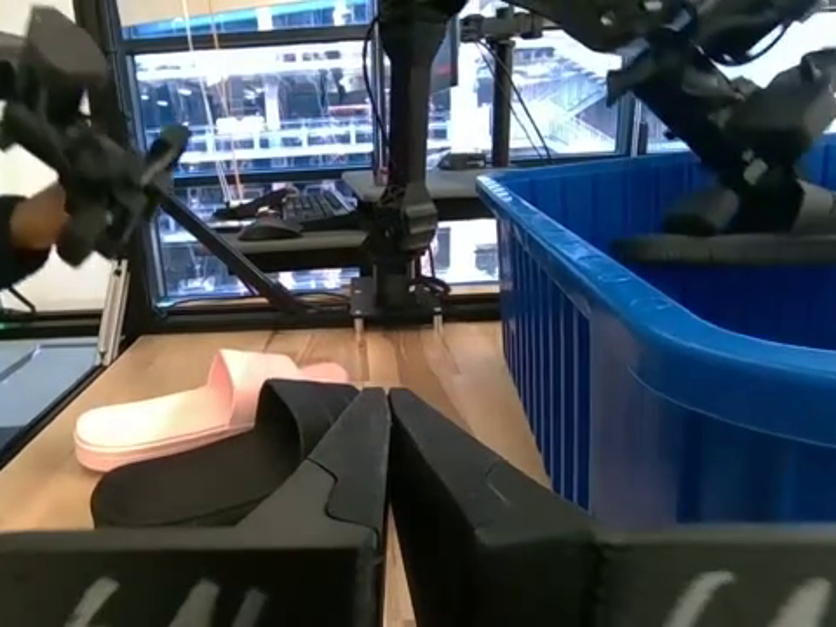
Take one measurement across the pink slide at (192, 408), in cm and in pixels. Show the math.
Real size ≈ 20.0 cm
Endpoints: (78, 461), (292, 364)
Size in the image = √((292 − 78)² + (461 − 364)²) = 235 px
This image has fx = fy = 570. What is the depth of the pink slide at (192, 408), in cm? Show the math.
Distance from the camera = focal length × real size ÷ size in the image = 570 × 20.0 ÷ 235 = 48.5 cm
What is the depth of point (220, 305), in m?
0.841
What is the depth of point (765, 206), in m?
0.444
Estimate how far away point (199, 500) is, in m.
0.377
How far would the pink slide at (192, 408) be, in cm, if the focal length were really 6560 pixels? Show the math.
Distance from the camera = focal length × real size ÷ size in the image = 6560 × 20.0 ÷ 235 = 558.3 cm
